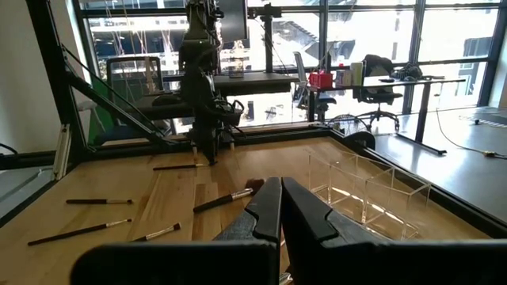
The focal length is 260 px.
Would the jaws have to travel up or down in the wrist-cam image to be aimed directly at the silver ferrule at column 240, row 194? down
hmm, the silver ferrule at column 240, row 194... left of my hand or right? left
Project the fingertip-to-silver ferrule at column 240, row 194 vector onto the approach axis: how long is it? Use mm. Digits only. 324
